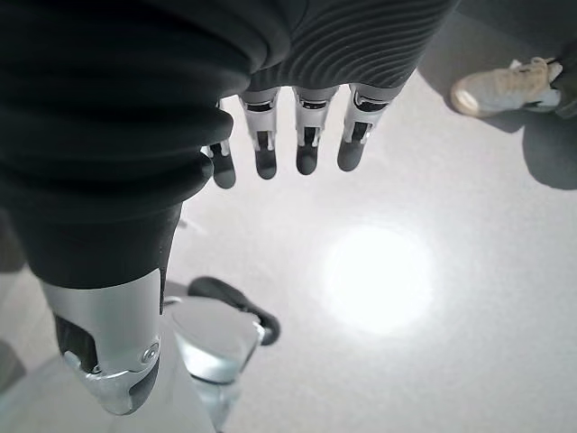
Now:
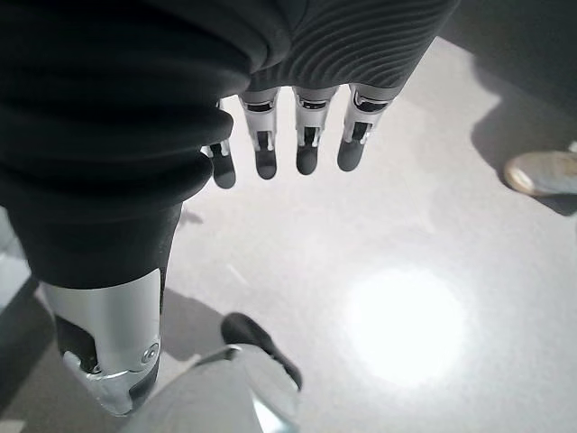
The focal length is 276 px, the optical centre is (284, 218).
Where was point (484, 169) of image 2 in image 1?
[432, 96]
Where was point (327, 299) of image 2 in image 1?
[294, 246]
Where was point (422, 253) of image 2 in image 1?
[381, 187]
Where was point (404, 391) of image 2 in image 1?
[377, 319]
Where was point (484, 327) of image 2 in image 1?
[445, 248]
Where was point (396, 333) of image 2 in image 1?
[364, 267]
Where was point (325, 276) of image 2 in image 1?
[289, 224]
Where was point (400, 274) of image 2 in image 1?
[362, 211]
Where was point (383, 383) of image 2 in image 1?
[357, 316]
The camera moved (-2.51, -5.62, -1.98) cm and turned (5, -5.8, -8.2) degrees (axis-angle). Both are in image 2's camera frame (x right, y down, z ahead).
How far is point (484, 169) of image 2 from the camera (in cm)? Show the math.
In image 1: (432, 96)
Lens distortion: small
With the camera's turn undone = (432, 96) rotated by (-5, 5.8, 8.2) degrees = (480, 142)
Shift in y = 142 - 169 = -27 px
Pixels from centre = 142 - 218 = -76 px
Depth = (focal length * move down - pixels from centre * move ahead) / shift = (276 * (-5.62) - (-76) * (-1.98)) / (-27) = (-1551.12 - 150.48) / (-27) = -1701.6 / (-27) = 63.0 cm
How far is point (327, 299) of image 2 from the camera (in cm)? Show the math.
In image 1: (294, 246)
Lens distortion: small
With the camera's turn undone = (294, 246) rotated by (-5, 5.8, 8.2) degrees = (316, 274)
Shift in y = 274 - 299 = -25 px
Pixels from centre = 274 - 218 = 56 px
Depth = (focal length * move down - pixels from centre * move ahead) / shift = (276 * (-5.62) - 56 * (-1.98)) / (-25) = (-1551.12 - (-110.88)) / (-25) = -1440.24 / (-25) = 57.6 cm
